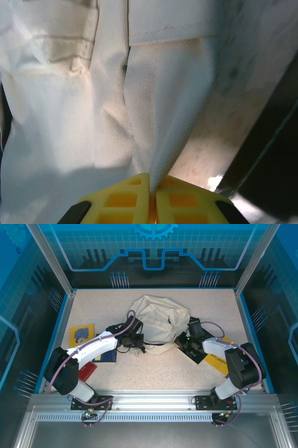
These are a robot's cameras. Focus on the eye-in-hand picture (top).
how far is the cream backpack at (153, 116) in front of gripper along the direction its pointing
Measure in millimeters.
19mm.
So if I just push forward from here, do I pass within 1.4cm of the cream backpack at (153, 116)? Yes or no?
No.
